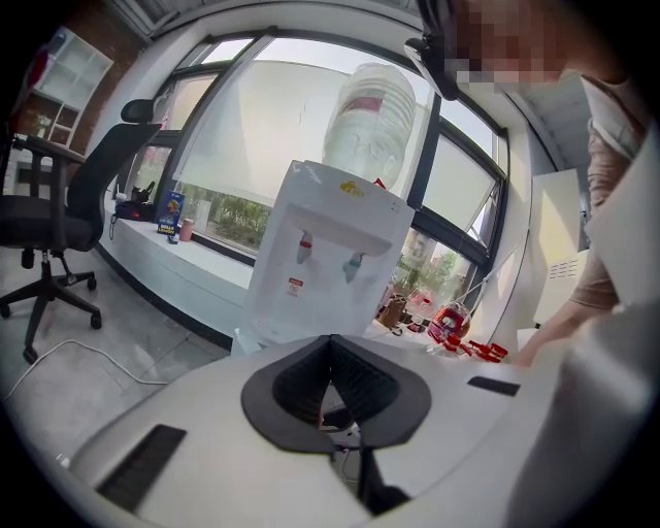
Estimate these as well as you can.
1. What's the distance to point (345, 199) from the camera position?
~12.0 inches
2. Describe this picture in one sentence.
A wide-angle view from a gripper shows a white water dispenser with a large bottle on top in front of big windows, with a black office chair on the left and part of a person on the right.
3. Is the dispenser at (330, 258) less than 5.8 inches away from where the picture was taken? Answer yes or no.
No
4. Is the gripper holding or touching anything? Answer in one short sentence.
No, the gripper doesn't appear to be holding anything.
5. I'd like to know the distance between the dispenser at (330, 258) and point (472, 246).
~48.7 inches
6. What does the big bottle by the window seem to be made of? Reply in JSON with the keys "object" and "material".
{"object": "big bottle", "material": "clear plastic"}
